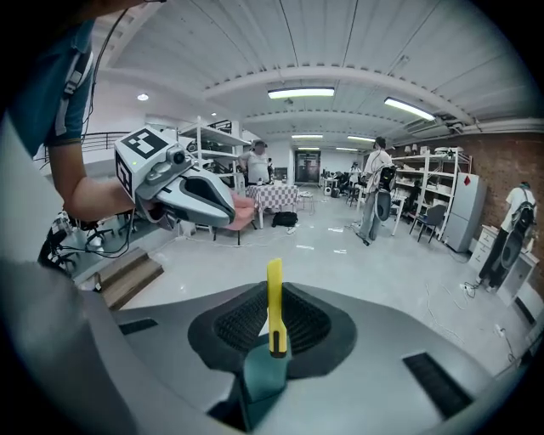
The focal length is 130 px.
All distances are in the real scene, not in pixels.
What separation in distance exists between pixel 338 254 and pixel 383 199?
1.230 metres

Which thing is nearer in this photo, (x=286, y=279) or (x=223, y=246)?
(x=286, y=279)

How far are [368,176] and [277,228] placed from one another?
2084mm

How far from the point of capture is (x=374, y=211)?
79.11 inches

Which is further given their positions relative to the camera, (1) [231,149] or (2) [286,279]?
(1) [231,149]

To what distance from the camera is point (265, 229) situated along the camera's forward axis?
8.980ft

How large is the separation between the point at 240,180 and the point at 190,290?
11.515ft

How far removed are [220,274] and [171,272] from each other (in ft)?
2.526

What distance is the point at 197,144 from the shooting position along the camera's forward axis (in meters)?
2.077

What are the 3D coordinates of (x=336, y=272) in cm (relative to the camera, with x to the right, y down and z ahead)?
(81.8, 72.0, 154.3)

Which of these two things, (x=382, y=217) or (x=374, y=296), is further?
(x=382, y=217)

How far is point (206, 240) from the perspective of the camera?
90.55 inches

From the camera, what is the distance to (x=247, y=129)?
16.345 ft

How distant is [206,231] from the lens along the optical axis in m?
2.642

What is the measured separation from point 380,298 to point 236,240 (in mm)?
2345

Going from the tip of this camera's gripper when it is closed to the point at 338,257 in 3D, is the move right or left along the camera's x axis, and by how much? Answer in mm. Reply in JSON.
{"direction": "right", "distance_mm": 990}

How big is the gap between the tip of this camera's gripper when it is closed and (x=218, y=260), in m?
1.975

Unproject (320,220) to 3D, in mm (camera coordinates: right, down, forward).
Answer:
(1191, 56, 3203)

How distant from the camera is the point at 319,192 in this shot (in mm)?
6133

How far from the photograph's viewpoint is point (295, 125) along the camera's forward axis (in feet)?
15.279

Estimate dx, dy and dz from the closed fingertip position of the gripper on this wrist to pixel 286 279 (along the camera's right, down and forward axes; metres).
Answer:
(0.145, 0.701, 1.370)

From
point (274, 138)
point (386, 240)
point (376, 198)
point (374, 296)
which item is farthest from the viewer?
point (274, 138)

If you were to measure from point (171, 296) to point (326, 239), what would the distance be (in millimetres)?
2569

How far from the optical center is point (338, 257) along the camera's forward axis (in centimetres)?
183.1

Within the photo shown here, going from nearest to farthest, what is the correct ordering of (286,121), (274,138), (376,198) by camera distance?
1. (376,198)
2. (286,121)
3. (274,138)

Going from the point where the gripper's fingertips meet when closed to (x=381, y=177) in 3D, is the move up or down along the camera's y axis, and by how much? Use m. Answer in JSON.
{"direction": "up", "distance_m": 0.732}

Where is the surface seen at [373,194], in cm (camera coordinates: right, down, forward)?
(173.6, -41.0, 191.4)
